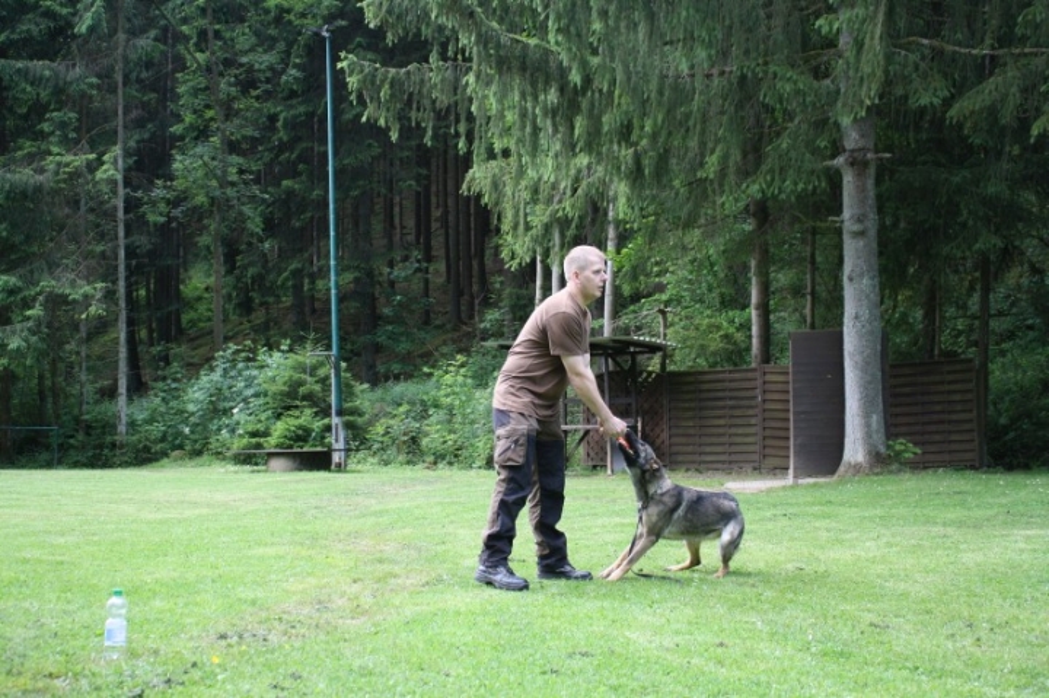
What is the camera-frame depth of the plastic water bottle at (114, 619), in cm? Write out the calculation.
Edges: (116, 588), (114, 658)
Real size parallel to the image plane ≈ 31.8 cm
Size in pixels = sqrt((116 - 114)^2 + (658 - 588)^2) = 70 px
Focal length ≈ 1100 px
Distance = focal length * real size / size in pixels = 1100 * 31.8 / 70 = 499.7 cm
